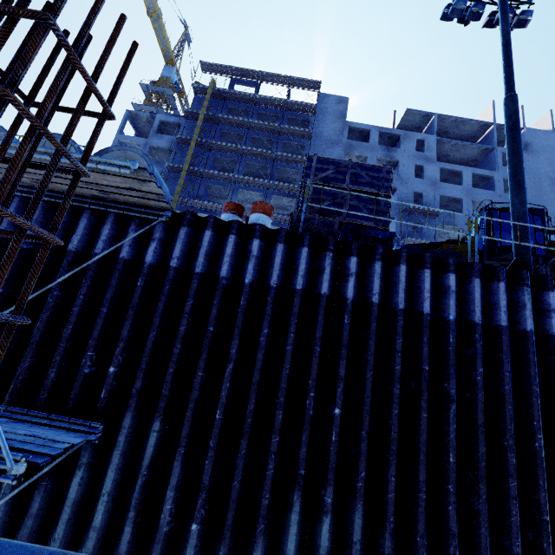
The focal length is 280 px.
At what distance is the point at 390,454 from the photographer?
465cm

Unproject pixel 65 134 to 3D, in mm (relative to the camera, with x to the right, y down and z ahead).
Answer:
(-1034, -696, 1354)

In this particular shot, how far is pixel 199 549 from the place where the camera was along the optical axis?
14.0 ft

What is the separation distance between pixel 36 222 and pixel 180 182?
27.0m

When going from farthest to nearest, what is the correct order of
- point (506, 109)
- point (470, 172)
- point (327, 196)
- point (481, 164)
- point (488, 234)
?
point (481, 164) > point (470, 172) > point (488, 234) > point (506, 109) > point (327, 196)

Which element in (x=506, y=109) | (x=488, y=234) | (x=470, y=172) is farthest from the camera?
(x=470, y=172)

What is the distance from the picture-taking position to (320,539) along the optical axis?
4.30 m

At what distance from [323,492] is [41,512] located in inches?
174

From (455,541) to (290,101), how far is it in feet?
132

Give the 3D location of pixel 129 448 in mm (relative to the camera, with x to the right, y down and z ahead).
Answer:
(-2462, 2852, 4621)

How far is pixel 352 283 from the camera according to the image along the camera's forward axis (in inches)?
215

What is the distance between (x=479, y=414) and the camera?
4.87m

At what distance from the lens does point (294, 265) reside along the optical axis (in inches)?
221

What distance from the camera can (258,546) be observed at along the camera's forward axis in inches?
167

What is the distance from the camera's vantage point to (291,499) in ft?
14.6

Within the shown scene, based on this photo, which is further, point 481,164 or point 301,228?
point 481,164

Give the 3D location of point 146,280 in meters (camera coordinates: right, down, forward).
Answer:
(-2.52, 0.06, 5.36)

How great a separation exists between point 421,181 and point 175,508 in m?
38.8

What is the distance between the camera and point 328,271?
5.50 meters

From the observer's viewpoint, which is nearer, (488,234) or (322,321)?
(322,321)

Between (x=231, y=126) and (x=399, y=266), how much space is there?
3613 centimetres

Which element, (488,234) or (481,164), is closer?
(488,234)

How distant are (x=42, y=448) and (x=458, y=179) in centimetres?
4586
